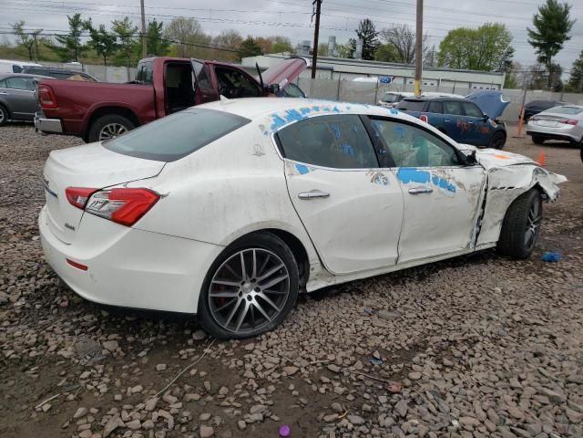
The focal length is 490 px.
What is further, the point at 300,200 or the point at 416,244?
the point at 416,244

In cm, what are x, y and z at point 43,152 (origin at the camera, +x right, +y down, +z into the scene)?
(-493, -131, 963)

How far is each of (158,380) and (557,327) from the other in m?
2.80

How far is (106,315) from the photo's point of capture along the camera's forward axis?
3.27m

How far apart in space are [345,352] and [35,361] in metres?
1.81

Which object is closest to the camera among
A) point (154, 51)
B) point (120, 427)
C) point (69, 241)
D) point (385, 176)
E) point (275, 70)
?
point (120, 427)

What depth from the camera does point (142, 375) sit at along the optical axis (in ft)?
8.84

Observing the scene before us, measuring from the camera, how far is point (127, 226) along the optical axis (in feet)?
8.50

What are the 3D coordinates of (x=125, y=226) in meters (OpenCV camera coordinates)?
(-0.89, 0.04, 2.59)

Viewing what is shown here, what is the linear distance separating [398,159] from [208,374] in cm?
215

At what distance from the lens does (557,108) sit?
1686 centimetres

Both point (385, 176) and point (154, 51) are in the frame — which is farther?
point (154, 51)

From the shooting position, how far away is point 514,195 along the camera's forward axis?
4.64 m

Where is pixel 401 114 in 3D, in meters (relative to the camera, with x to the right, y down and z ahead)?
(0.91, -0.87, 4.04)

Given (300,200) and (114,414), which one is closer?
(114,414)

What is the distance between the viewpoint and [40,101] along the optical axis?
809 centimetres

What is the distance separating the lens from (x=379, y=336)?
3.26 metres

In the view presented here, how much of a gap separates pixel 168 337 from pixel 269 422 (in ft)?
3.24

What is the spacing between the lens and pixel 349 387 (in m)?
2.71

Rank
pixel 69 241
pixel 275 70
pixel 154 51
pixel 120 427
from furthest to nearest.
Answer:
pixel 154 51
pixel 275 70
pixel 69 241
pixel 120 427

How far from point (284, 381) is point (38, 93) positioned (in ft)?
24.5

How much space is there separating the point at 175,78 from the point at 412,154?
6139 millimetres

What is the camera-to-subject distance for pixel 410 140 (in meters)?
3.99
